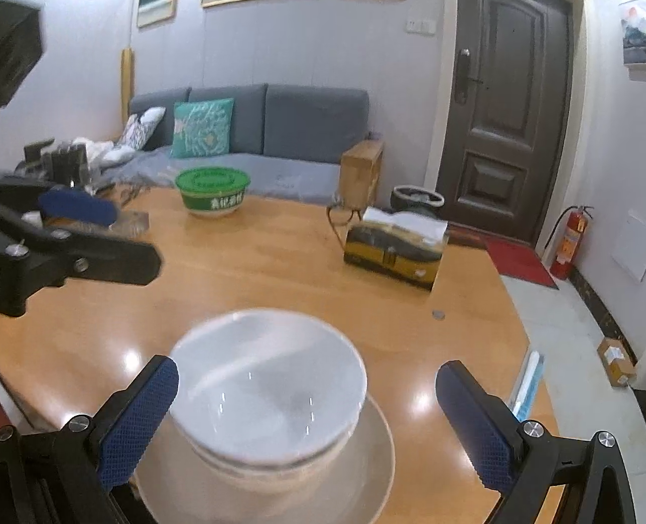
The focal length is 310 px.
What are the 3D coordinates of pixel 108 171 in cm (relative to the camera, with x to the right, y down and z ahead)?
(-125.6, -55.4, 145.0)

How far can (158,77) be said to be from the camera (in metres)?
1.809

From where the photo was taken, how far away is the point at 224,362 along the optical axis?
17.9cm

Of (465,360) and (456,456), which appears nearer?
(456,456)

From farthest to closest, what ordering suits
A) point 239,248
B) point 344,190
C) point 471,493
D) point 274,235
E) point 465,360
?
point 344,190, point 274,235, point 239,248, point 465,360, point 471,493

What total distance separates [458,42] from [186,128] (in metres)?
1.829

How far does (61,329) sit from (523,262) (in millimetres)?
2239

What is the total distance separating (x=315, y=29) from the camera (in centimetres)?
150.0

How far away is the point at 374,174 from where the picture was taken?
1.312 m

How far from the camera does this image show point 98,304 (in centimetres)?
37.9

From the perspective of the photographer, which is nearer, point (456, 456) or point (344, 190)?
point (456, 456)

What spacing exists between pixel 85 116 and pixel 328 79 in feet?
5.827

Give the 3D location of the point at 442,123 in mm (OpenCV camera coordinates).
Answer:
(726, -832, 1621)

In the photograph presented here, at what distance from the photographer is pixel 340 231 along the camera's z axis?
666 mm

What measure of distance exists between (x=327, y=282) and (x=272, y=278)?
0.089 meters

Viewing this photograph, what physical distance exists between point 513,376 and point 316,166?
5.046ft

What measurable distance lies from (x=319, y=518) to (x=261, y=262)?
0.420 metres

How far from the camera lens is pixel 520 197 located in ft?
6.152

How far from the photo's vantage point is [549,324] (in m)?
1.213

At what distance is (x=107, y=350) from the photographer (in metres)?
0.311

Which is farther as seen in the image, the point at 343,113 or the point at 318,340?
the point at 343,113

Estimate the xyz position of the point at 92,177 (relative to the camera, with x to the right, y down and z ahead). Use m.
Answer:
(-0.586, -0.224, 0.608)

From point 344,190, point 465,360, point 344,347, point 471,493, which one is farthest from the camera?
point 344,190
